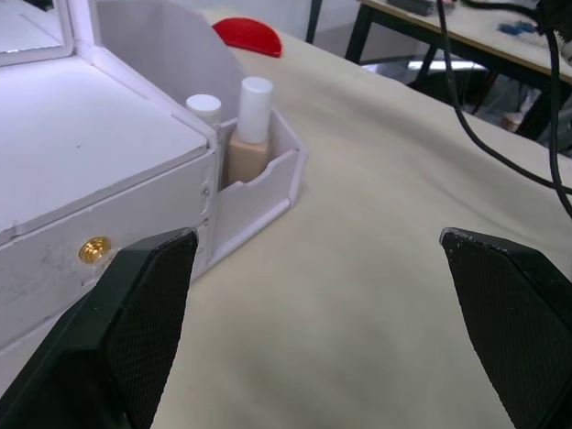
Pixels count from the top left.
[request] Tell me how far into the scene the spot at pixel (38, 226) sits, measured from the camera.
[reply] 13.8cm.
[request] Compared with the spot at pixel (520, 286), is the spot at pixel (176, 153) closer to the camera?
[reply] No.
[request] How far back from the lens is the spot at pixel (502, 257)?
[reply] 7.5cm.
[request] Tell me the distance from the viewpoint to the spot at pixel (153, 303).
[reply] 7.0cm.
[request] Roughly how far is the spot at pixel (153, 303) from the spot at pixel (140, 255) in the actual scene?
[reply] 1.1cm.
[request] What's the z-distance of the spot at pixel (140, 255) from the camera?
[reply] 7.5cm.
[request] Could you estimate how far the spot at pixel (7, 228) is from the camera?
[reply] 13.2cm.
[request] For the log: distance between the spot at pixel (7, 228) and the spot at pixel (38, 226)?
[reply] 0.9cm.
